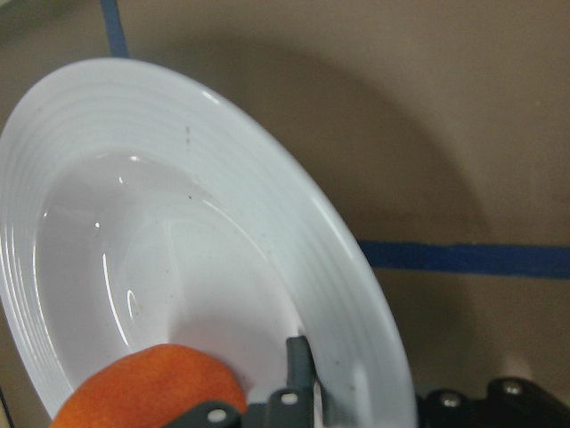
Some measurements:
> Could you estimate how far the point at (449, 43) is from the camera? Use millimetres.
112
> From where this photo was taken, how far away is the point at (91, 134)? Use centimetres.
14.2
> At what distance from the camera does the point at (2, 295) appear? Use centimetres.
20.7
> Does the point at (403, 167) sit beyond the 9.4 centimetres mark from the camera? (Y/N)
Y
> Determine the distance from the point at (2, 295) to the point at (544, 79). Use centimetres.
24.4
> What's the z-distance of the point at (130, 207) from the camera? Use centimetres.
16.7
